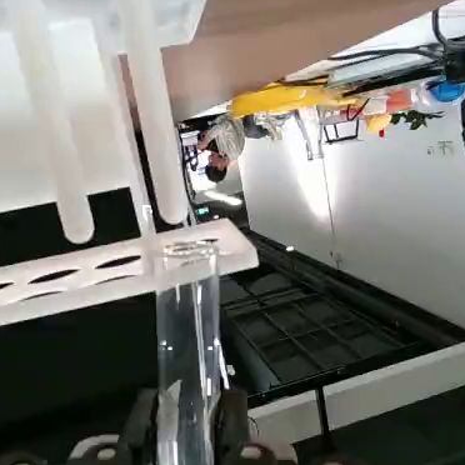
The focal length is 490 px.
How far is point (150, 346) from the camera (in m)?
1.447
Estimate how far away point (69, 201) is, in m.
0.140
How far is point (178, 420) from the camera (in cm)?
14.0
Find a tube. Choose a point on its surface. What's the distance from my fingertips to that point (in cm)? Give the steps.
Where the fingertips would meet: pixel (194, 414), depth ≈ 15.6 cm
Tube: pixel (188, 293), depth ≈ 13.7 cm
Forward = object depth - fingertip depth = 13.7 - 15.6 = -1.9 cm
Right of the fingertips ≈ -0.1 cm
Down from the fingertips ≈ -4.0 cm
Total distance = sqrt(forward^2 + right^2 + down^2) = sqrt((-1.9)^2 + (-0.1)^2 + (-4.0)^2) = 4.4 cm
